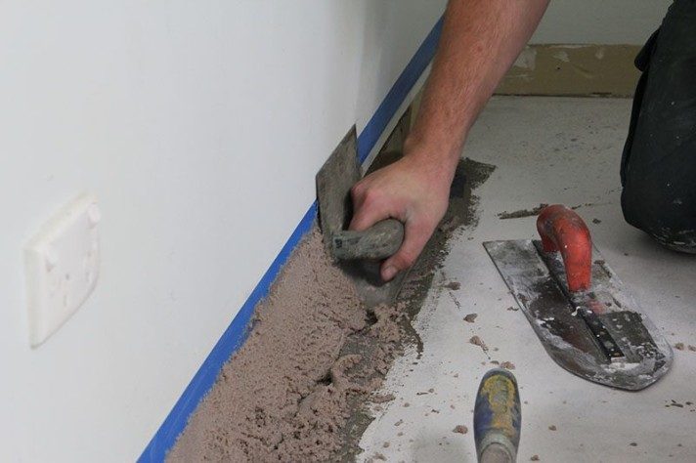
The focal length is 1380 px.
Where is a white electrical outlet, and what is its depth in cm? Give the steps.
Location: (62, 267)
Endpoints: (36, 345), (85, 194)
Span in the image = √((85 − 36)² + (345 − 194)²) = 159 px
True span ≈ 13.0 cm
Distance from the camera = focal length × true span / span in the image = 1380 × 13.0 / 159 = 112.8 cm
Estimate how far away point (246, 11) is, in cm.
139.5
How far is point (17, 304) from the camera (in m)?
1.098
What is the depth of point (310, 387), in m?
1.550
